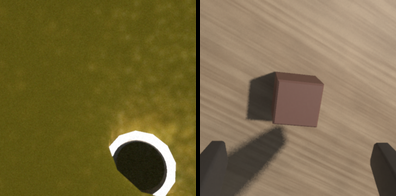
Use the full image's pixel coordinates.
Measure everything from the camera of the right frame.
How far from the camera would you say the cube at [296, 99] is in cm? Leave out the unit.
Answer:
17.1
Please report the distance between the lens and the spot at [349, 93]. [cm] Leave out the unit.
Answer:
21.1
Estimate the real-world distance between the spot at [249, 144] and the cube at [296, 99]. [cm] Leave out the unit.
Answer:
7.1
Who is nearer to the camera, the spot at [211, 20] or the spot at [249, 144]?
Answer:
spot at [211, 20]
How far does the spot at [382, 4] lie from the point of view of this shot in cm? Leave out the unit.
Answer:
19.3
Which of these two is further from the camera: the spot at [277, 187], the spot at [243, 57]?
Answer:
spot at [277, 187]
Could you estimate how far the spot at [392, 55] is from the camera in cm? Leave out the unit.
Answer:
20.6
